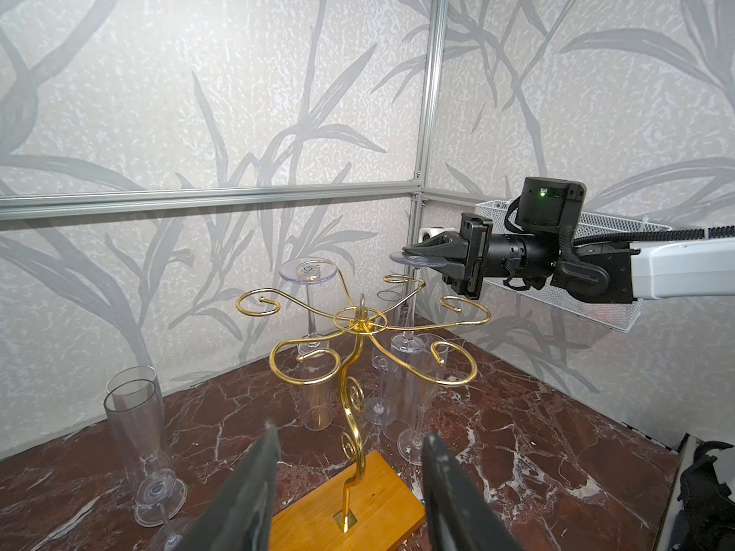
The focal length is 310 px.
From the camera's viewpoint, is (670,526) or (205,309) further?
(205,309)

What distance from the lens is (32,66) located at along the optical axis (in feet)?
1.368

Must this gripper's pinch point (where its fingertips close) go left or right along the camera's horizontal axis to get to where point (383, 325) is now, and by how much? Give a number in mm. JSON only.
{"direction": "right", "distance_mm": 22}

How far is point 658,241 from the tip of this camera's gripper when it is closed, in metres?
0.466

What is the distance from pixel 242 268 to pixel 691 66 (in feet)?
3.039

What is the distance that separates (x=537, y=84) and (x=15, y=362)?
1.164 metres

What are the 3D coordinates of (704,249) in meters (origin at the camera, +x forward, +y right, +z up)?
(0.337, 0.341, 0.025)

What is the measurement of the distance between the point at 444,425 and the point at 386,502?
8.25 inches

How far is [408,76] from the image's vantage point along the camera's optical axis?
2.890ft

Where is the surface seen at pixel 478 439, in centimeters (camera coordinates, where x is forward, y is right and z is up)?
(60.6, 21.0, -29.2)

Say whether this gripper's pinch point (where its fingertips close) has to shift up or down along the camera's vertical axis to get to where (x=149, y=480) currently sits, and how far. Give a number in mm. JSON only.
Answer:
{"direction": "down", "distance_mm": 183}

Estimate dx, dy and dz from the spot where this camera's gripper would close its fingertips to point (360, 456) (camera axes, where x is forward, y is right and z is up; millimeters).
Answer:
(275, -3, -150)

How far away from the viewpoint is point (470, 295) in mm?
426

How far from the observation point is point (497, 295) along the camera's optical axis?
910 mm

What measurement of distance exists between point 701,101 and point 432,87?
0.572 meters

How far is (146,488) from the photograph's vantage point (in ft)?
1.172

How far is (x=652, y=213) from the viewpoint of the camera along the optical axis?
64.0 centimetres

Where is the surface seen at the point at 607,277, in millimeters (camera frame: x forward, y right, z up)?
(372, 274, -2)

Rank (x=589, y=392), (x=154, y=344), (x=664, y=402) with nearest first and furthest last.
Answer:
1. (x=154, y=344)
2. (x=664, y=402)
3. (x=589, y=392)

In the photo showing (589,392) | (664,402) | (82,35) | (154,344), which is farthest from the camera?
(589,392)

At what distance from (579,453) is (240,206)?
816 mm

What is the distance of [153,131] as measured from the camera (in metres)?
0.533

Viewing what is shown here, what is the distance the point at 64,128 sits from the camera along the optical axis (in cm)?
45.6

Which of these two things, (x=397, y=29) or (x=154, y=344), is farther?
(x=397, y=29)

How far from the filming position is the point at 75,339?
53.8 cm

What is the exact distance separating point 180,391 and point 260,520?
708 millimetres

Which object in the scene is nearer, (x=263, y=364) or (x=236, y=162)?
(x=236, y=162)
